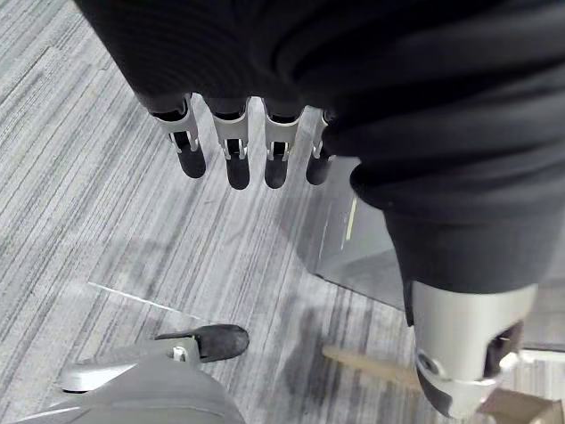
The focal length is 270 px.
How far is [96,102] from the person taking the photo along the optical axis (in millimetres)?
632

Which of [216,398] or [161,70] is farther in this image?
[216,398]

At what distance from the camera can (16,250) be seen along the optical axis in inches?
19.84

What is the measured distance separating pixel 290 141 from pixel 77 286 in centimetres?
56.4

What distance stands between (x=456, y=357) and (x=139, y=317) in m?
0.581

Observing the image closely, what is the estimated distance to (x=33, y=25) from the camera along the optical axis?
64.5 centimetres

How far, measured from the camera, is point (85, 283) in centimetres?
51.8

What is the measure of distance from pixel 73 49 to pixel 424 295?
35.07 inches

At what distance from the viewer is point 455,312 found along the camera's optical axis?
0.224ft

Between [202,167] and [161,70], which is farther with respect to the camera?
[202,167]

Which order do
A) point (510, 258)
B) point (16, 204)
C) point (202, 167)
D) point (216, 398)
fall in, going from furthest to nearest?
point (16, 204) > point (216, 398) > point (202, 167) > point (510, 258)

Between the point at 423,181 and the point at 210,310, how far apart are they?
584 mm

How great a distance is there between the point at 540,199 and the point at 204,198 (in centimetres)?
63.3

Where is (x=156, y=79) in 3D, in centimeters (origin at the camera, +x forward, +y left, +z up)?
(7.5, 3.4, 3.6)

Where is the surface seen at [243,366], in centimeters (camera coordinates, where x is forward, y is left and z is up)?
(55.2, 8.2, -32.3)

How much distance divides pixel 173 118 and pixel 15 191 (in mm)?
630

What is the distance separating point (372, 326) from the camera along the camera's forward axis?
0.658 m

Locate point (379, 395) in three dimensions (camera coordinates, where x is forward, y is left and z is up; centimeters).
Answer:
(61.2, -22.6, -43.2)

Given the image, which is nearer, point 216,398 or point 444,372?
point 444,372

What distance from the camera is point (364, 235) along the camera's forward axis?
563 millimetres

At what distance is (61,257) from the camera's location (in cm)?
52.1

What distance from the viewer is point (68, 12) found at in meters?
0.680

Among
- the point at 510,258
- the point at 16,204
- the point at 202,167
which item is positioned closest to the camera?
the point at 510,258
